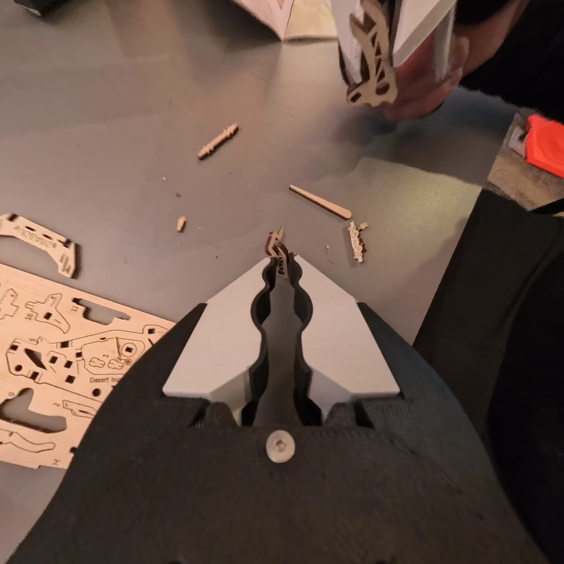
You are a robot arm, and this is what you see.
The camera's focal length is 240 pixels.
Depth order question: does the loose curved bracket at <39, 241> come after the notched stick at <217, 141> going away from the camera?
nope

Depth of the laser-cut parts sheet at <61, 351> from the viewer? No need to be exact.
13 cm

What depth would a depth sensor at the camera report for the tapered wooden stick at <320, 202>? No need to be exact.
18 cm

camera to the grey bench at <122, 107> distance pls
No need to be exact.
17 cm

How far from the camera would you say the strut at <370, 61> is? No need to be exact.
8 cm

